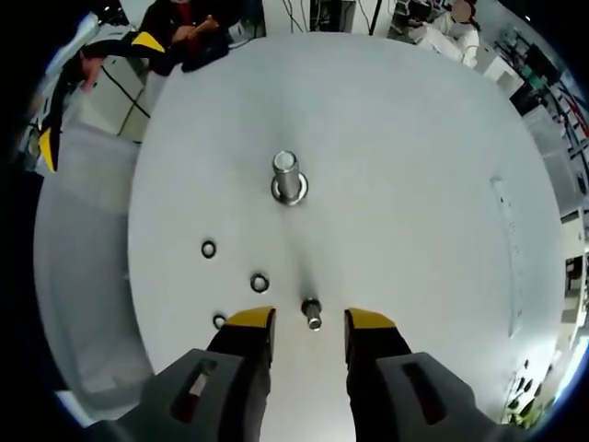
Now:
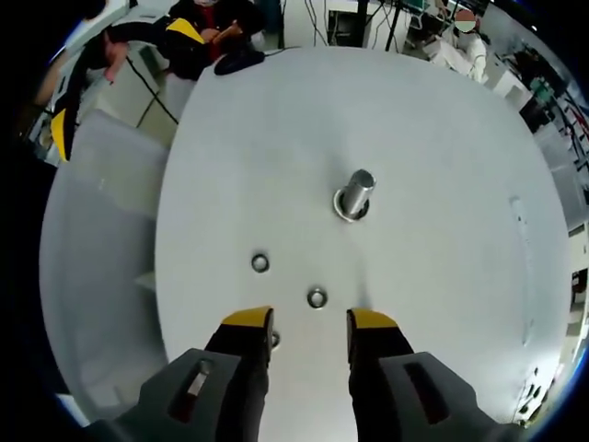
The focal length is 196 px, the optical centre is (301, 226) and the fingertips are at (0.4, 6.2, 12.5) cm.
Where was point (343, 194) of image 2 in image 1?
[277, 179]
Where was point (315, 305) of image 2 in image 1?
[257, 289]
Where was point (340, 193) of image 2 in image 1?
[276, 178]
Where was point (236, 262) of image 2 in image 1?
[190, 251]
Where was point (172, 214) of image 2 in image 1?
[141, 210]
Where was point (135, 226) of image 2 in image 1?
[114, 225]
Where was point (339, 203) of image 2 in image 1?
[277, 187]
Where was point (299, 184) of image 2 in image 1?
[245, 172]
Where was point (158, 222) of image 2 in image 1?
[131, 219]
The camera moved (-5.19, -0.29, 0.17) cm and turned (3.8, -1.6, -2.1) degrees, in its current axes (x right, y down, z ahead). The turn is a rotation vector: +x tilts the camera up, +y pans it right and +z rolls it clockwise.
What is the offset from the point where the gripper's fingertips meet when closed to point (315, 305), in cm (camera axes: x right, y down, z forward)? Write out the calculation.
Match in image 1: (257, 289)
Lens distortion: small
Without the rotation = (257, 289) rotated by (-3.8, 1.6, 2.1) degrees = (259, 302)
Disparity in x = 259 - 315 = -56 px
Pixels from centre = 259 - 301 = -42 px
Depth = (focal length · move right - pixels from centre · move ahead) / disparity = (196 · (-5.19) - (-42) · 0.17) / (-56) = (-1017.24 - (-7.14)) / (-56) = -1010.1 / (-56) = 18.0 cm
Right of the camera ≈ 1.4 cm
Down from the camera ≈ 7.7 cm
Offset = (right, down, depth) - fingertips = (1.4, 7.7, 18.0) - (0.4, 6.2, 12.5) = (1.0, 1.5, 5.5) cm
Would the fingertips close on that exact spot? no
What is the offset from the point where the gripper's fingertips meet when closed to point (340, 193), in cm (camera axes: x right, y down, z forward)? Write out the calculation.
Match in image 1: (276, 178)
Lens distortion: small
Without the rotation = (276, 178) rotated by (-3.8, 1.6, 2.1) degrees = (283, 191)
Disparity in x = 283 - 340 = -57 px
Pixels from centre = 283 - 301 = -18 px
Depth = (focal length · move right - pixels from centre · move ahead) / disparity = (196 · (-5.19) - (-18) · 0.17) / (-57) = (-1017.24 - (-3.06)) / (-57) = -1014.18 / (-57) = 17.8 cm
Right of the camera = (x - centre x) · depth / focal length = (340 - 301) · 17.8 / 196 = 3.5 cm
Down from the camera = (y - centre y) · depth / focal length = (193 - 226) · 17.8 / 196 = -3.0 cm
Offset = (right, down, depth) - fingertips = (3.5, -3.0, 17.8) - (0.4, 6.2, 12.5) = (3.1, -9.2, 5.3) cm
Would the fingertips close on that exact spot? no
